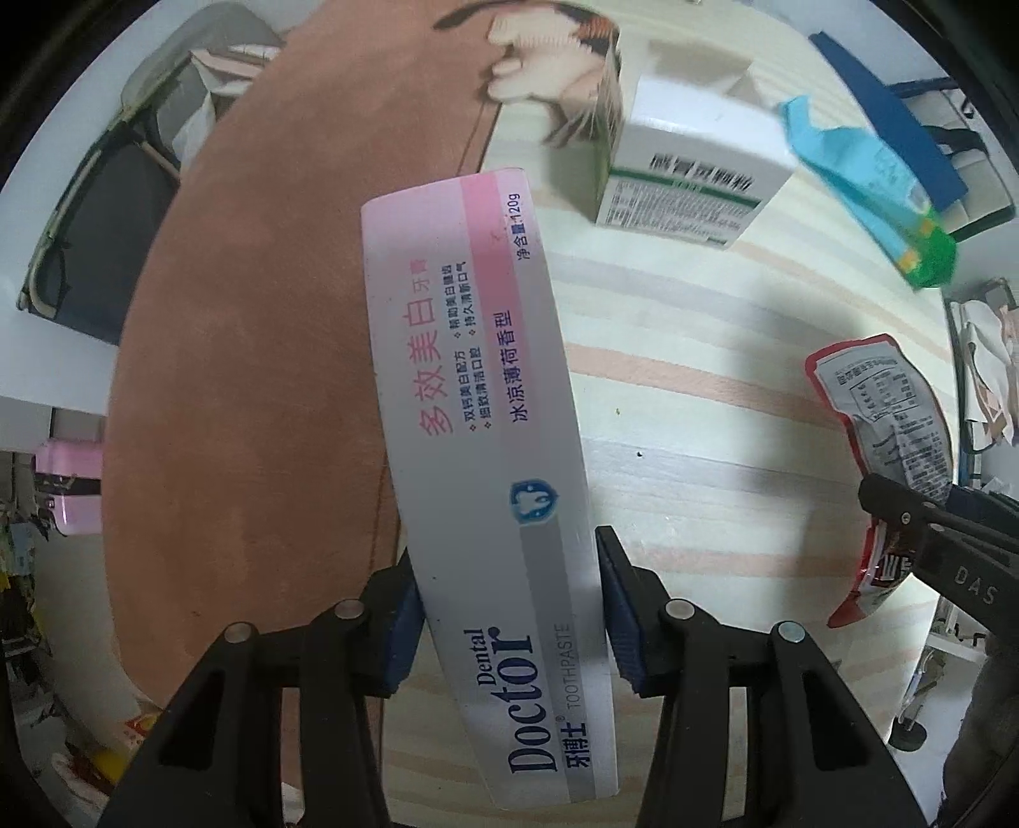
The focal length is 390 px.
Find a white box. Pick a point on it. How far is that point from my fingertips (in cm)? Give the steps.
Where the fingertips would meet: at (509, 533), depth ≈ 13.1 cm
White box: at (476, 398), depth ≈ 8.5 cm
Forward = object depth − fingertip depth = 8.5 − 13.1 = -4.6 cm
Right of the fingertips ≈ -0.7 cm
Down from the fingertips ≈ -4.2 cm
Distance = √(forward² + right² + down²) = √((-4.6)² + (-0.7)² + (-4.2)²) = 6.3 cm
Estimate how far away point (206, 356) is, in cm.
22.7
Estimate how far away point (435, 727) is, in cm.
20.3
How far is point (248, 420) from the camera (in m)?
0.221
